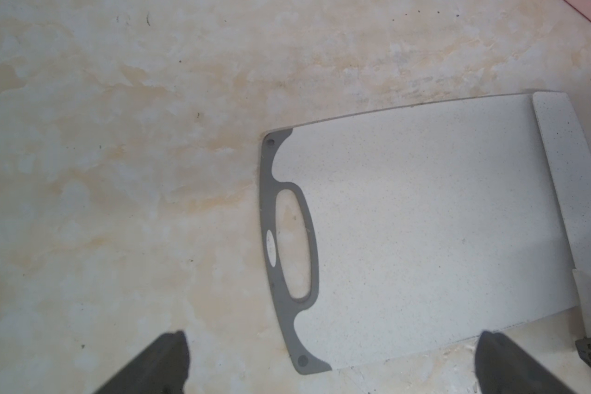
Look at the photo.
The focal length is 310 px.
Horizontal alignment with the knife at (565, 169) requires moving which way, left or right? It's right for the knife at (565, 169).
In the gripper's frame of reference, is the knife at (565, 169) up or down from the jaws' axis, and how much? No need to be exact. Move 0.06 metres down.
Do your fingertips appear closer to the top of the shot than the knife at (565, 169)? No.
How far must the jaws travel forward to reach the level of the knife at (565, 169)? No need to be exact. 0.21 metres from the fingertips.
